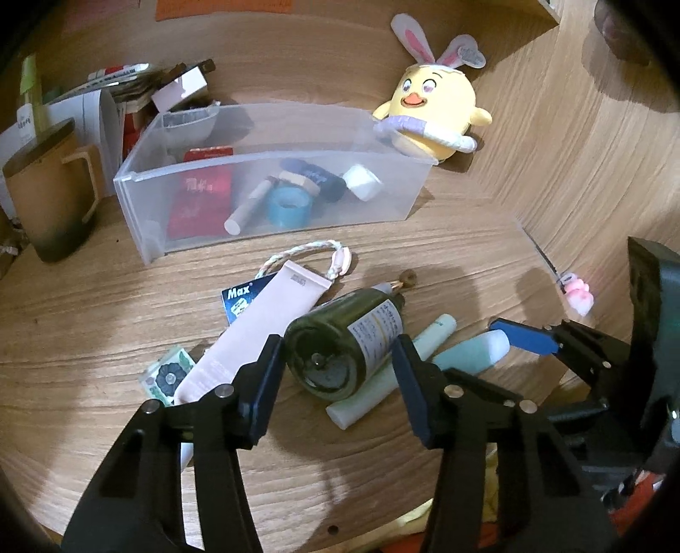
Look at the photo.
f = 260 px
farther from lens, pixel (209, 281) or pixel (222, 373) - Pixel (209, 281)
viewer distance to pixel (335, 189) - 0.20 m
pixel (125, 324) depth from viewpoint - 0.13 m
camera range to pixel (449, 216) - 0.30 m
farthest of pixel (389, 93) and pixel (240, 429) - Pixel (389, 93)
